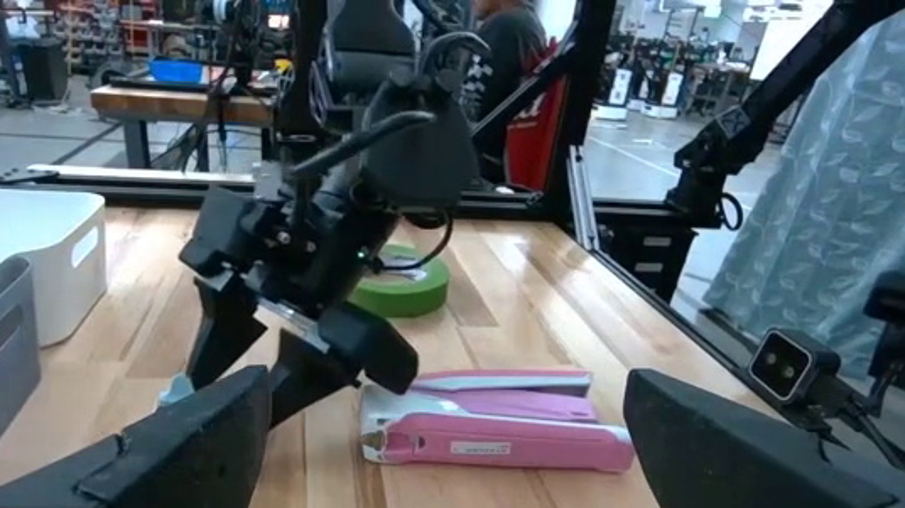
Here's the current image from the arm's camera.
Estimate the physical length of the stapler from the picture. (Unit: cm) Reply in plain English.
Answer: A ruler laid along the stapler would read about 15.4 cm.
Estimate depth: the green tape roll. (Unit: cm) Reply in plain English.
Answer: The distance between the lens and the green tape roll is 50.3 cm.
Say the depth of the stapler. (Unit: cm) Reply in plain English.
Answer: The camera is separated from the stapler by 33.2 cm.
